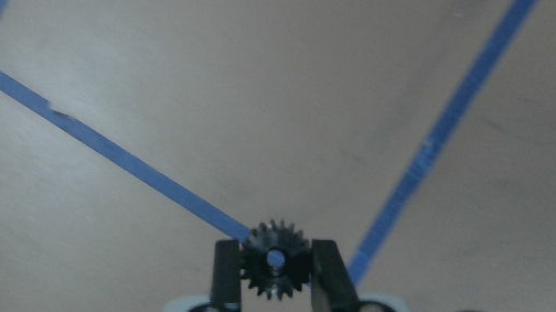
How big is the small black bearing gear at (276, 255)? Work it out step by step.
Actual size ≈ 2.1 cm
Edge pixels: (276, 224), (276, 296)
Size in pixels = 296 - 224 = 72 px
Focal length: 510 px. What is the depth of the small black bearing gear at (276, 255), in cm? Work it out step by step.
Depth = focal length × actual size / size in pixels = 510 × 2.1 / 72 = 14.9 cm
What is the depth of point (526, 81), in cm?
25.7
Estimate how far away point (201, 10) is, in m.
0.280
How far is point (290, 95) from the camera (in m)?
0.276
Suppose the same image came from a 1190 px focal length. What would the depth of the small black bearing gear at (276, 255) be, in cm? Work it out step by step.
Depth = focal length × actual size / size in pixels = 1190 × 2.1 / 72 = 34.7 cm
